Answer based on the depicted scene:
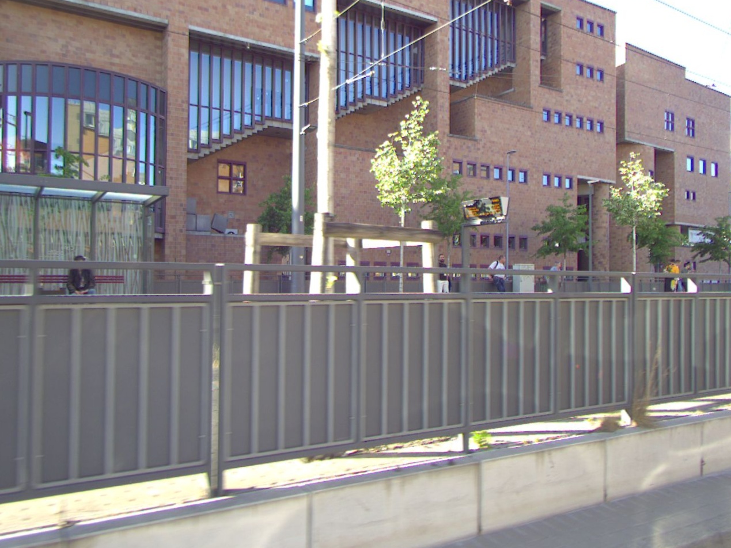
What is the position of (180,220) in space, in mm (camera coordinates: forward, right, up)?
(26470, -8919, 2479)

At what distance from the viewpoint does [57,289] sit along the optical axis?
11632 mm

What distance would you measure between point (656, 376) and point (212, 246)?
26479mm

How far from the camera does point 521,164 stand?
4018 cm

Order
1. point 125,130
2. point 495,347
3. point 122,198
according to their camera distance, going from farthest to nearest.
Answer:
1. point 125,130
2. point 122,198
3. point 495,347

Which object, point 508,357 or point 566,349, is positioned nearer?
point 508,357

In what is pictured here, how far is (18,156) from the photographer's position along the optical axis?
25768 mm

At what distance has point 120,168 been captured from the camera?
23.8 meters

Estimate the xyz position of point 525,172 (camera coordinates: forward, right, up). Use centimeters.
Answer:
(4046, 1095, 678)

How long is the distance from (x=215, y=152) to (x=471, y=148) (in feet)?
54.3

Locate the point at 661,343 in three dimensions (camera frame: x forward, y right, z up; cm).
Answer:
(415, 202, -45)

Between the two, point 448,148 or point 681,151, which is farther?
point 681,151

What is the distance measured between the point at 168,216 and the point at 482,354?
25268mm

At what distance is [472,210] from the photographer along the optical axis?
18.8 m

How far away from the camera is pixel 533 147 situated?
4091 centimetres

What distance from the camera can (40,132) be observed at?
86.3ft

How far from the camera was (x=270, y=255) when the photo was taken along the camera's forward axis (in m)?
29.7

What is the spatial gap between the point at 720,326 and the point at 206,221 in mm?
26191

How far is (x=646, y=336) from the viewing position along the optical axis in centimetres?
410

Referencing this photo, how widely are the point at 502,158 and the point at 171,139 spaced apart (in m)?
22.4

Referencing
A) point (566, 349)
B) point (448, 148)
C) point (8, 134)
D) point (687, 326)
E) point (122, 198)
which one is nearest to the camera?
point (566, 349)

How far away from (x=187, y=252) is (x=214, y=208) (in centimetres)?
432

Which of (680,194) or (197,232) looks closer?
(197,232)
